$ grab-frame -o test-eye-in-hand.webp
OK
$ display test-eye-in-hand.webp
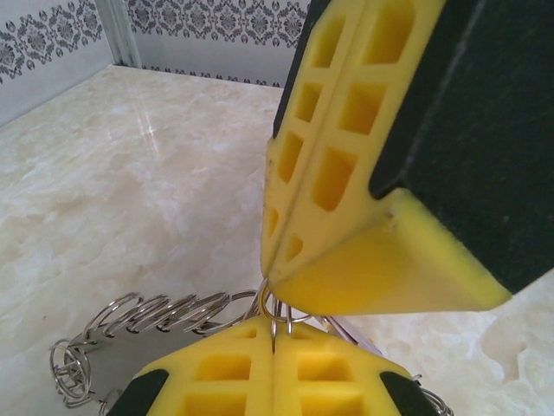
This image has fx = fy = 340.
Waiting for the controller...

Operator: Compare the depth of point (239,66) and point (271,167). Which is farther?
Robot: Point (239,66)
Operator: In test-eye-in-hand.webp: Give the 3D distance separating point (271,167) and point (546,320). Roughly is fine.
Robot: 11 inches
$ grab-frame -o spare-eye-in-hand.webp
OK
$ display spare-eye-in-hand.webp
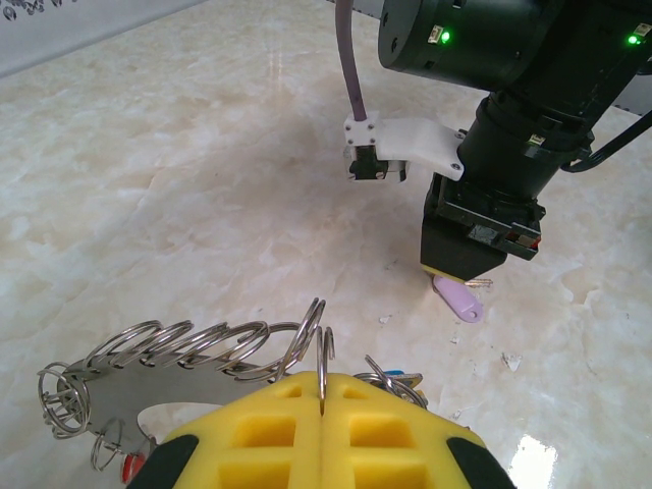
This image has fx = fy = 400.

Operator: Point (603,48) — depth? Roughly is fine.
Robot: 7 inches
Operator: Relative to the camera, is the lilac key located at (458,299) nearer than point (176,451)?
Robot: No
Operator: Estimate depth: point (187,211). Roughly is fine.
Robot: 14 inches
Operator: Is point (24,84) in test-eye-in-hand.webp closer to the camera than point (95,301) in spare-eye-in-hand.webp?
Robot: No
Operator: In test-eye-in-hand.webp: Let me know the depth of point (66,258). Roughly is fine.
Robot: 12 inches
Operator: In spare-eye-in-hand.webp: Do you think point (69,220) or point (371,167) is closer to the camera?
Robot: Point (371,167)
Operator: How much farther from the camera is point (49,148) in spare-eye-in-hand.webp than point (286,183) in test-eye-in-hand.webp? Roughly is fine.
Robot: 12 inches
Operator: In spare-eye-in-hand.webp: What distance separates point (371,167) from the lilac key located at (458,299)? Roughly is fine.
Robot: 5 inches
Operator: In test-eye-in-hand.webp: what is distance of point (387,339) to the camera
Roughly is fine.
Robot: 10 inches
